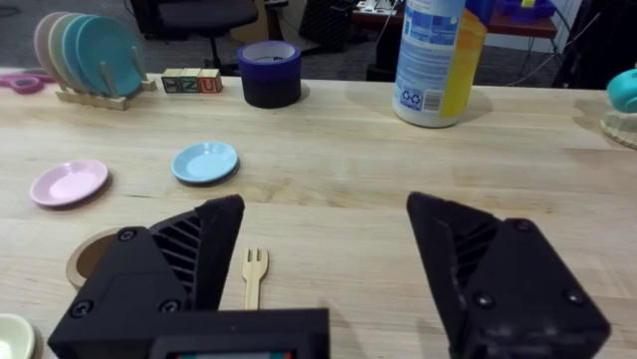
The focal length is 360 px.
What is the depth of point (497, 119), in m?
0.549
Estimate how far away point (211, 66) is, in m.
2.534
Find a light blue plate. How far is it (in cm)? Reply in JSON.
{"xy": [206, 160], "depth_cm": 45.8}
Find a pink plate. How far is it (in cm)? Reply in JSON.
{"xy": [74, 179], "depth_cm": 42.4}
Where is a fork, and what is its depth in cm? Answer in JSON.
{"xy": [255, 257], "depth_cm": 34.4}
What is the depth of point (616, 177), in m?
0.446
